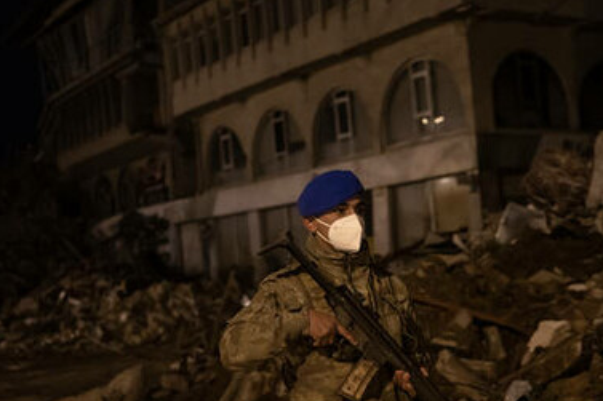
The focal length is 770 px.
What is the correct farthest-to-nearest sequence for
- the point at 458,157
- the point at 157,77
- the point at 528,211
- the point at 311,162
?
the point at 157,77, the point at 311,162, the point at 458,157, the point at 528,211

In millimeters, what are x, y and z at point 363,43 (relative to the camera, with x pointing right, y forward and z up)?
(1578, 19389, 3940)

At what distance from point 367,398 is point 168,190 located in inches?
1068

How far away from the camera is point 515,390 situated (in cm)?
650

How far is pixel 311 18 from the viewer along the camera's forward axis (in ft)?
70.5

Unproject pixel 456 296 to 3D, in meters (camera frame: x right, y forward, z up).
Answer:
(1.87, 9.14, -1.16)

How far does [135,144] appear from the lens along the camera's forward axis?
31.6m

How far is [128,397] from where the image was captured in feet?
29.3

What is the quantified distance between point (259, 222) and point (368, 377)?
21.3 metres

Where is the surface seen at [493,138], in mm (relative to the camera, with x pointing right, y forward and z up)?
(4371, 17205, 1432)

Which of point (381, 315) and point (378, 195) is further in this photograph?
point (378, 195)

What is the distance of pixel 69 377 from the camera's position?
1315 centimetres

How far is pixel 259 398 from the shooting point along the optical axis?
26.6 feet

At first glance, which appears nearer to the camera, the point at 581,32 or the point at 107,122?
the point at 581,32

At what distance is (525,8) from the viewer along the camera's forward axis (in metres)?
17.4

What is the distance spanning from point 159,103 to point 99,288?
11.2 m

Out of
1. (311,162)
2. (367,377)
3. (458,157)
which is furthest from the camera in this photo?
(311,162)

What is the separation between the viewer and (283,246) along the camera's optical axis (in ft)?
11.0

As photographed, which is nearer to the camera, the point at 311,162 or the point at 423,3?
the point at 423,3

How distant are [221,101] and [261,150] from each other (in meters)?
2.41

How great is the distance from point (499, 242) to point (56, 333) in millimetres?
11764

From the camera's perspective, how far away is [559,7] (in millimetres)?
17820

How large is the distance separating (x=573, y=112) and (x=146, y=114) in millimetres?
17725
